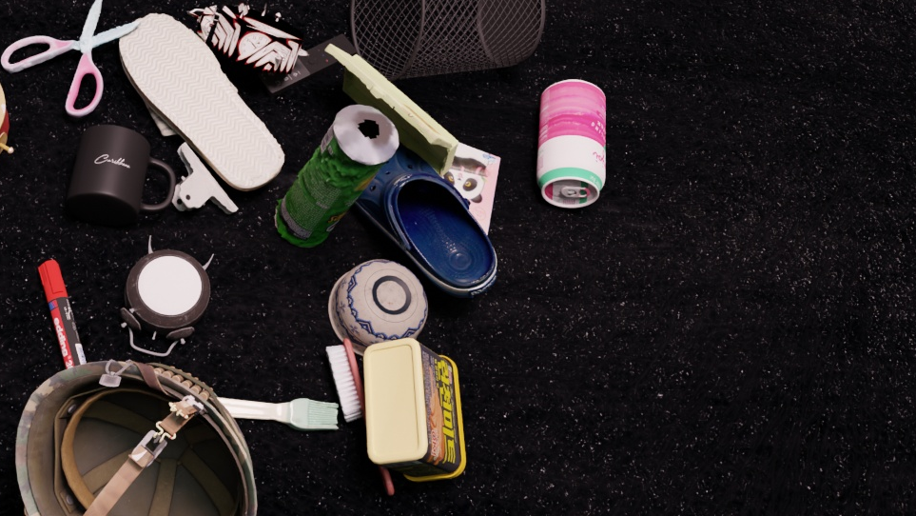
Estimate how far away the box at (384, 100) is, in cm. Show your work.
Edges: (325, 51), (452, 161)
Actual size parallel to the image plane ≈ 20.9 cm
Size in pixels = √((452 - 325)² + (161 - 51)²) = 168 px
Focal length ≈ 870 px
Depth = focal length · actual size / size in pixels = 870 · 20.9 / 168 = 108.2 cm
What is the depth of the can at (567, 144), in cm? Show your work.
Edges: (571, 79), (571, 208)
Actual size parallel to the image plane ≈ 17.6 cm
Size in pixels = 208 - 79 = 129 px
Depth = focal length · actual size / size in pixels = 870 · 17.6 / 129 = 118.7 cm
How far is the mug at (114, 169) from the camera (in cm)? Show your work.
Edges: (69, 179), (176, 179)
Actual size parallel to the image plane ≈ 12.0 cm
Size in pixels = 176 - 69 = 107 px
Depth = focal length · actual size / size in pixels = 870 · 12.0 / 107 = 97.6 cm
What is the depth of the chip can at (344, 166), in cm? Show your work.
Edges: (381, 111), (294, 245)
Actual size parallel to the image plane ≈ 17.6 cm
Size in pixels = √((381 - 294)² + (245 - 111)²) = 160 px
Depth = focal length · actual size / size in pixels = 870 · 17.6 / 160 = 95.7 cm
